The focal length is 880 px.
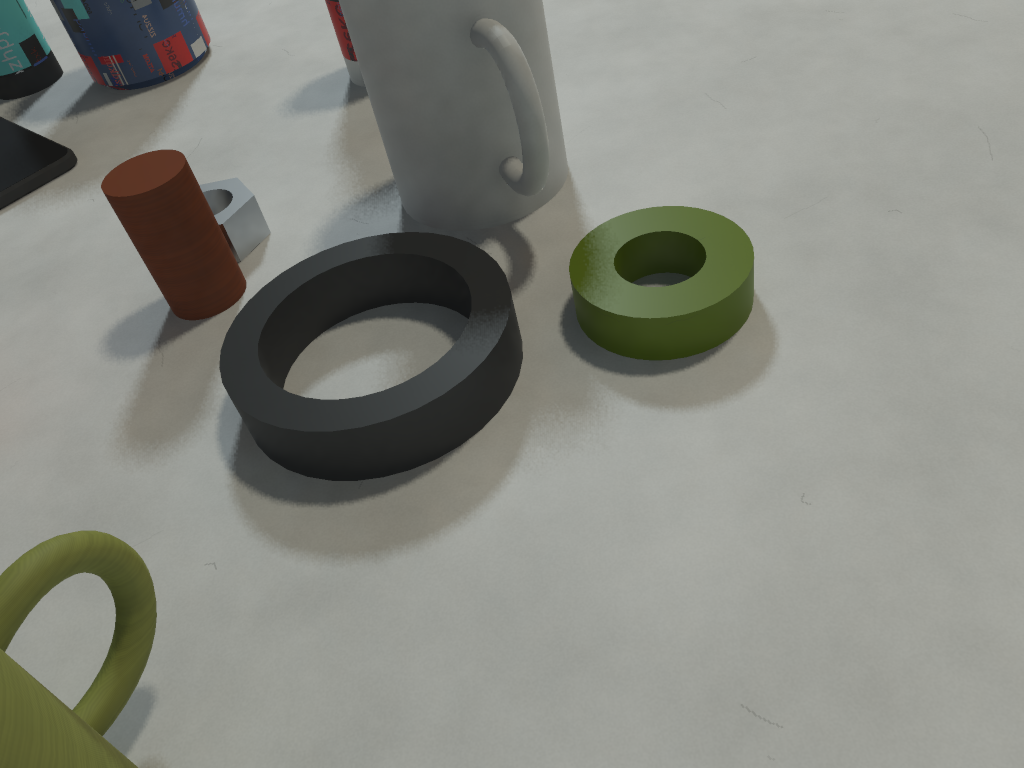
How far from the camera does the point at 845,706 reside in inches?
8.09

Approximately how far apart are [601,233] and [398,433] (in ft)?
0.365

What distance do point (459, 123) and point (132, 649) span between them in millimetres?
219

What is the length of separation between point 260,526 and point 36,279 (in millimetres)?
217

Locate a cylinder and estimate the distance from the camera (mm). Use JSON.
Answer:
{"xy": [175, 233], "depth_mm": 336}

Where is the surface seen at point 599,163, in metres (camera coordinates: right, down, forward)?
(0.039, -0.099, 0.394)

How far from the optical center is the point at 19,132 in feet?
1.703

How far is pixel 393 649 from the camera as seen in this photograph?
0.780 ft

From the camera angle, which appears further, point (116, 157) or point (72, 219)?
point (116, 157)

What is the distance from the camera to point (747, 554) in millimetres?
239

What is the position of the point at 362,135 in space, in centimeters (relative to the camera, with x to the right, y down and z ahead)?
(-7.7, -12.9, 45.5)

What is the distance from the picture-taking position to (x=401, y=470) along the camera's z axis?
282mm

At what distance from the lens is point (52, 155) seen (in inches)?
19.18

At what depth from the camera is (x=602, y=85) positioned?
0.447 m

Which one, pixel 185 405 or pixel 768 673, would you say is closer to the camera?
pixel 768 673

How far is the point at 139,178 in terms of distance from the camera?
33.1 centimetres

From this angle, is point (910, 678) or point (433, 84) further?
point (433, 84)

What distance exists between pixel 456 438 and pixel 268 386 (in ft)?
0.211
